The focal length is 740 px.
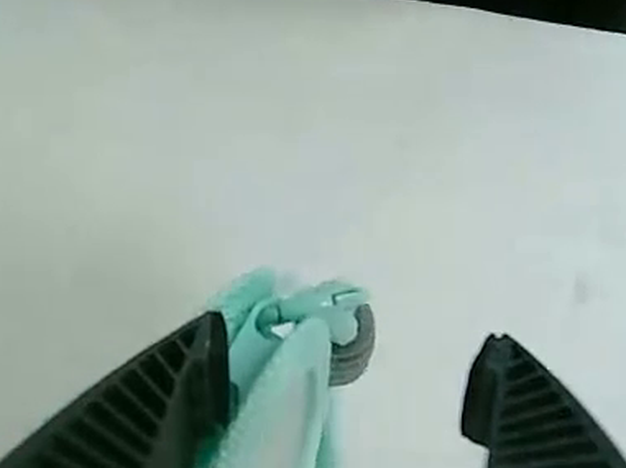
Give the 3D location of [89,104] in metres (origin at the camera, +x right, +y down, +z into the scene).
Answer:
(-0.103, -0.060, 0.339)

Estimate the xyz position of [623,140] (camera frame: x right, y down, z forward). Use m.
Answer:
(0.136, -0.041, 0.335)

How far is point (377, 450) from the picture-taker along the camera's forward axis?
0.292m

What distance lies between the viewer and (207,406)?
126 mm

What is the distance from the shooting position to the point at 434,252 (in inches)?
12.50

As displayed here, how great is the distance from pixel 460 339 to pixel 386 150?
0.088m

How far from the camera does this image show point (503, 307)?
311mm

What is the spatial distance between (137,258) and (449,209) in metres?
0.136

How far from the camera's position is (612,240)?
1.052 feet

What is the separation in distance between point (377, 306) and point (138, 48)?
0.166 m

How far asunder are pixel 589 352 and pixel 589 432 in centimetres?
20.0

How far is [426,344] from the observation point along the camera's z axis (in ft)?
1.002

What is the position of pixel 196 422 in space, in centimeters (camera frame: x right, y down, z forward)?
(-1.9, 3.2, 12.3)

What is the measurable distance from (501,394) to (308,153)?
221 millimetres

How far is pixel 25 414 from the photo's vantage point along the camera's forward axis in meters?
0.292

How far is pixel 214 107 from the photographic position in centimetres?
33.8

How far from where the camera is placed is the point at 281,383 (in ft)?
0.466

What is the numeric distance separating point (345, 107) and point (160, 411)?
24.6 cm
